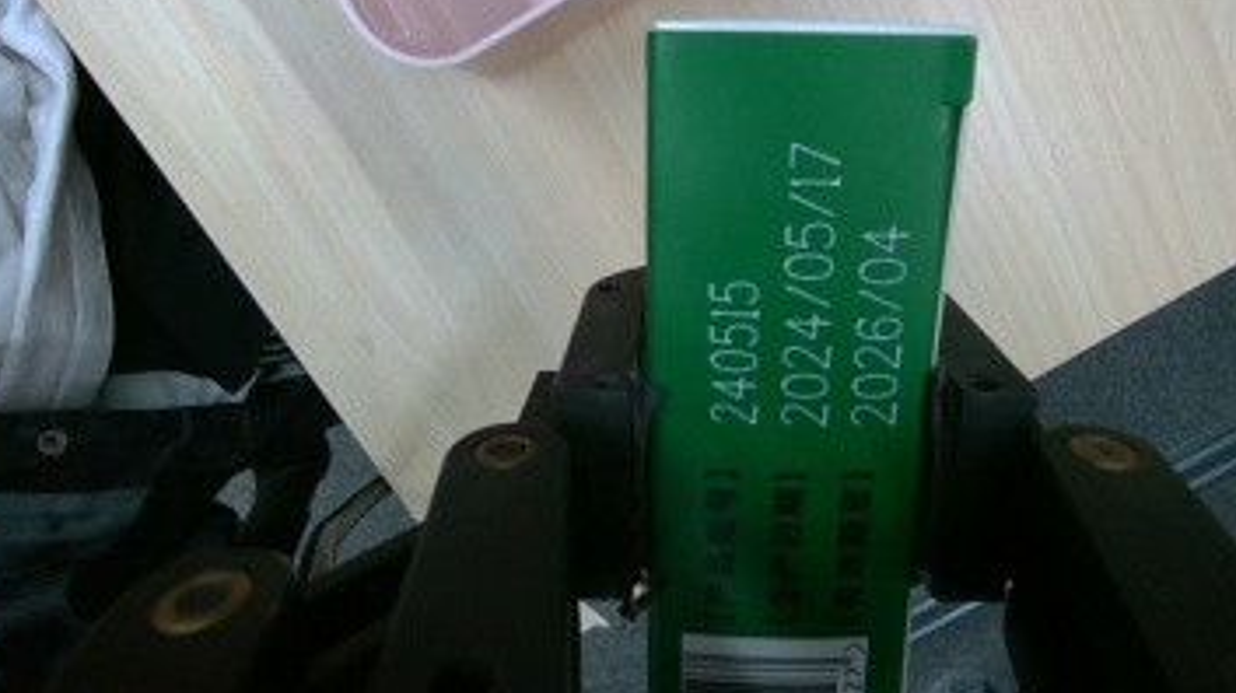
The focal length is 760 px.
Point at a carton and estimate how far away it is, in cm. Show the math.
Location: (803, 320)
Opposite edges: (649, 364), (933, 364)
Size in the image = 933 - 649 = 284 px
True size: about 2.8 cm
Depth = focal length * true size / size in the image = 760 * 2.8 / 284 = 7.5 cm
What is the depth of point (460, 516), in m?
0.062
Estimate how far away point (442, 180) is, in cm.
36.1
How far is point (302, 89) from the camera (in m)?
0.347
